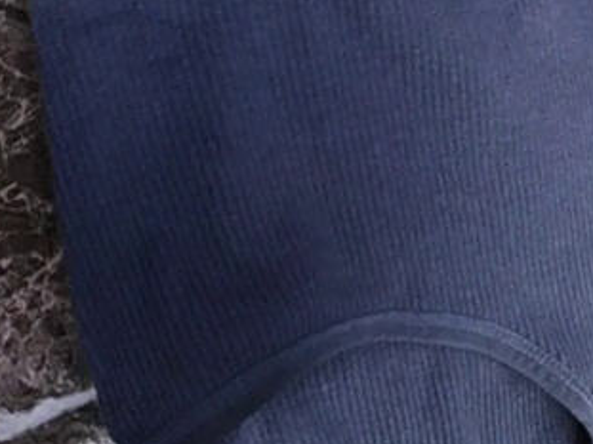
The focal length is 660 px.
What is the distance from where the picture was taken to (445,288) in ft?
0.486

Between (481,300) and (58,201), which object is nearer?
(58,201)

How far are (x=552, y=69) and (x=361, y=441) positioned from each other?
0.100m

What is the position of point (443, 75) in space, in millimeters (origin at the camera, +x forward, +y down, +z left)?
(140, -32, -32)

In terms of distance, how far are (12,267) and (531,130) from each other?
0.120 m

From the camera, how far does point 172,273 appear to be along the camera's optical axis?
12.9 centimetres

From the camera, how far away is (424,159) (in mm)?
142

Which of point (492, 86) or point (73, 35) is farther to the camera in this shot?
point (492, 86)

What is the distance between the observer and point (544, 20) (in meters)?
0.147

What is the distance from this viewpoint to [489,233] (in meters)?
0.149

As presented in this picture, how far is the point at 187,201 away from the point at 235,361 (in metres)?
0.035

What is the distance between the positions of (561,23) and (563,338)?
81mm

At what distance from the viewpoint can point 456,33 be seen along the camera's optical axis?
0.459 feet

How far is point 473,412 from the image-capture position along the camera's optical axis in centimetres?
15.5

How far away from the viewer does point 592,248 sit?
15.9 cm

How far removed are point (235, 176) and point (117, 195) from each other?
0.078ft

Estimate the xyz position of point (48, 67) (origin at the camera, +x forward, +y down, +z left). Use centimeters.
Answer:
(11.8, -2.9, 4.8)

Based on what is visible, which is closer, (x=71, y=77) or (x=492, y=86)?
(x=71, y=77)

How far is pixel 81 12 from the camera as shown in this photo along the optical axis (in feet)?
0.389

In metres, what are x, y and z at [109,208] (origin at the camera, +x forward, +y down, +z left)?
(0.124, -0.002, 0.036)

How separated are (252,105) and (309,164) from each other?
17 millimetres
